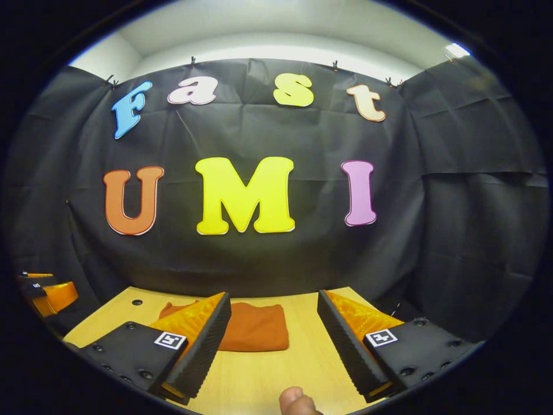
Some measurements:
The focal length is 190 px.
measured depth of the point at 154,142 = 23 in.
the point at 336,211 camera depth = 30 in.
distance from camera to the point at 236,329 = 19 in.
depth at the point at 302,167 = 29 in.
